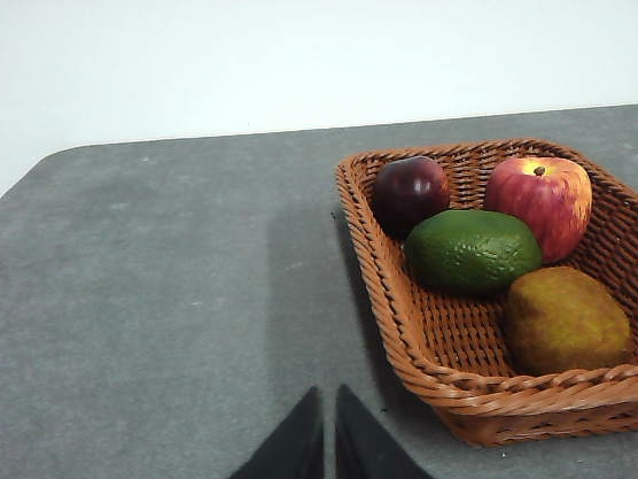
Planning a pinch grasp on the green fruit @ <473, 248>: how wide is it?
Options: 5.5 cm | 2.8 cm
5.5 cm
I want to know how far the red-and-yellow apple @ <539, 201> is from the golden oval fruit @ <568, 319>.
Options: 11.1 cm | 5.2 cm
11.1 cm
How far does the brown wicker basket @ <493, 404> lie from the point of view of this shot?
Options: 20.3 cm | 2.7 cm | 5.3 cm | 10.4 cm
20.3 cm
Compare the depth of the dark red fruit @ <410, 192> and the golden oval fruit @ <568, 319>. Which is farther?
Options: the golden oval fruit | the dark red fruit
the dark red fruit
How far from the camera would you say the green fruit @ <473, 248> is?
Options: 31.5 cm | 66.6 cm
31.5 cm
